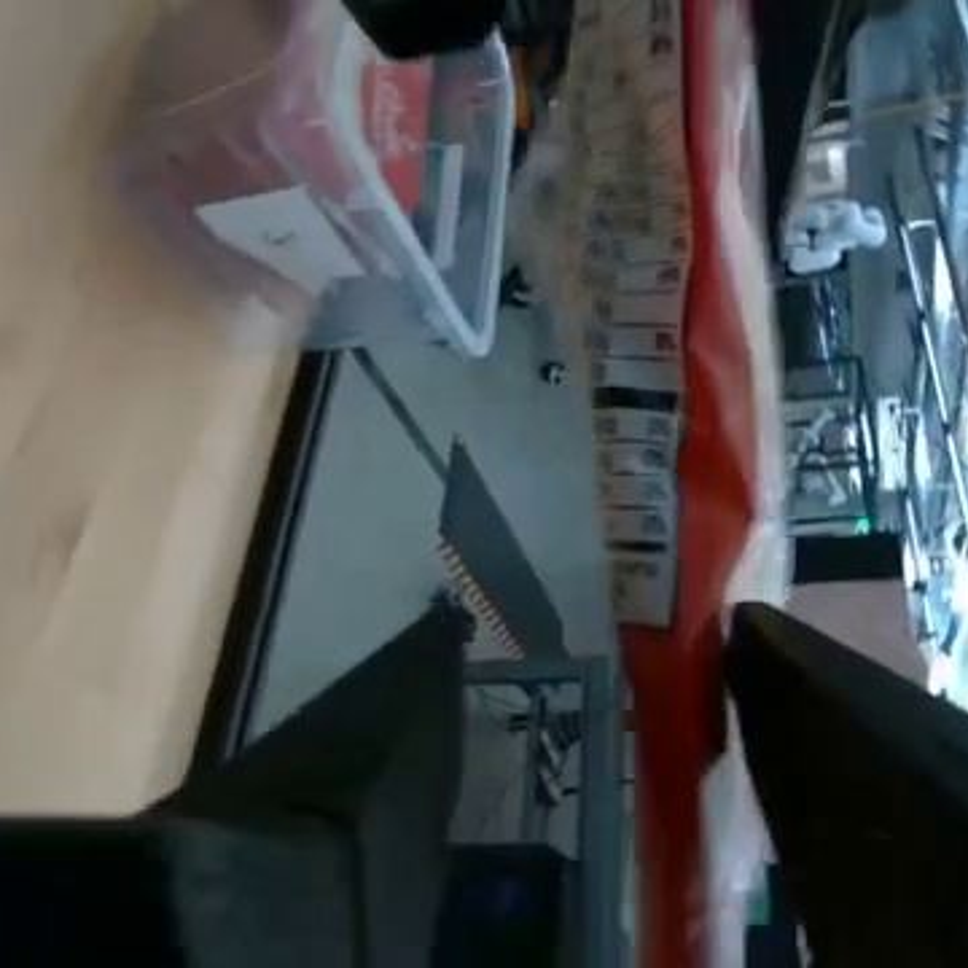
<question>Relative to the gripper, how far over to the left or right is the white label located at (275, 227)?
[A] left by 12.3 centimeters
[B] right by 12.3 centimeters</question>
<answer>[A]</answer>
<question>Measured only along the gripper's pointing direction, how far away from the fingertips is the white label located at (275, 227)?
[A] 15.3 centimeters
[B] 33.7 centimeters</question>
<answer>[B]</answer>
